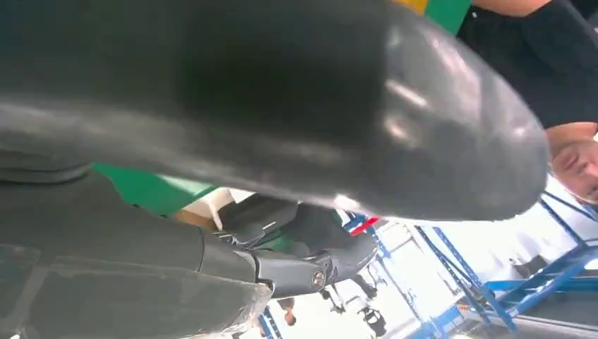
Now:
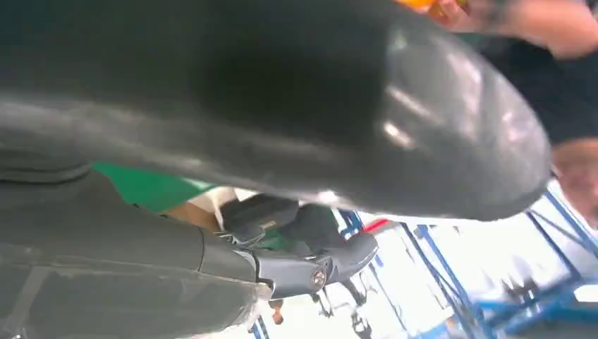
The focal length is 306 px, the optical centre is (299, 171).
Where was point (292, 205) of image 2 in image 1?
[291, 205]
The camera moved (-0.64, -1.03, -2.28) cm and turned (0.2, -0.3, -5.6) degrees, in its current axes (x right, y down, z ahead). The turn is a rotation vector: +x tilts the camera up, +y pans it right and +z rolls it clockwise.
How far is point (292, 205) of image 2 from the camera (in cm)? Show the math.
Match in image 1: (291, 205)
Lens distortion: small
With the camera's turn undone = (291, 205) rotated by (-0.2, 0.3, 5.6) degrees = (289, 205)
Parallax in x = 289 - 292 = -3 px, too small to triangulate
Depth by eye ≈ 105.0 cm
